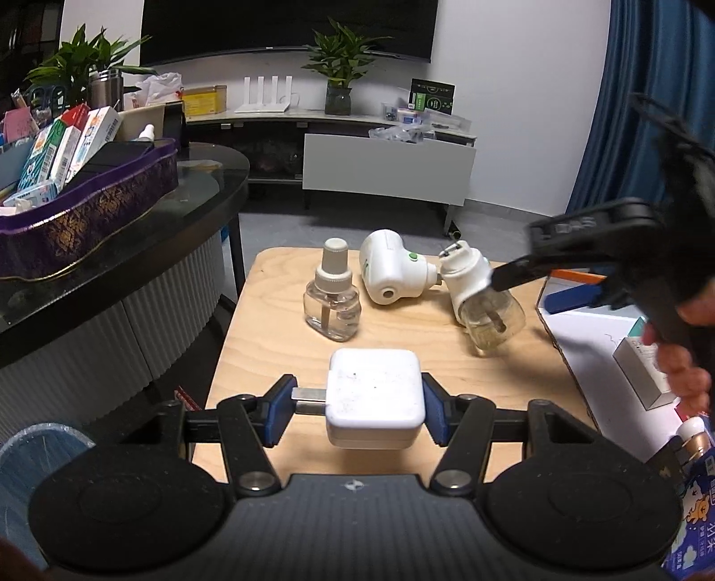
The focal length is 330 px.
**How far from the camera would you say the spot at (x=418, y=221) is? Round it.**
Roughly 56 inches.

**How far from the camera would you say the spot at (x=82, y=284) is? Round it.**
Roughly 7 inches.

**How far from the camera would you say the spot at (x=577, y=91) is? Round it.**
Roughly 45 inches.

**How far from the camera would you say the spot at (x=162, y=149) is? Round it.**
Roughly 12 inches.

